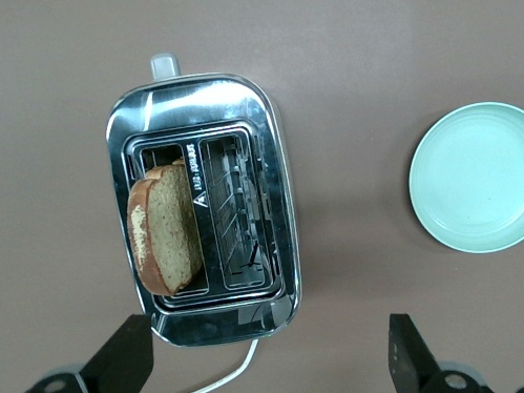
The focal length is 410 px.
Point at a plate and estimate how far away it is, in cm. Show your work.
Position in the image: (484, 180)
Endpoints: (484, 102), (484, 252)
Size in pixels = 252 − 102 = 150 px
Actual size ≈ 19.9 cm
Distance = focal length × actual size ÷ size in pixels = 410 × 19.9 ÷ 150 = 54.4 cm
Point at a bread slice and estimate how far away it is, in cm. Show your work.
Position in the image: (164, 238)
Endpoints: (151, 169), (174, 293)
Size in pixels = √((174 − 151)² + (293 − 169)²) = 126 px
Actual size ≈ 10.7 cm
Distance = focal length × actual size ÷ size in pixels = 410 × 10.7 ÷ 126 = 34.8 cm
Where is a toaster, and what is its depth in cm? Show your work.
Position in the image: (211, 120)
Endpoints: (184, 75), (227, 342)
Size in pixels = √((227 − 184)² + (342 − 75)²) = 270 px
Actual size ≈ 24.5 cm
Distance = focal length × actual size ÷ size in pixels = 410 × 24.5 ÷ 270 = 37.2 cm
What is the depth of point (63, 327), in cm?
56.8
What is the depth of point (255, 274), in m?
0.378
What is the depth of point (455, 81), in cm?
52.9
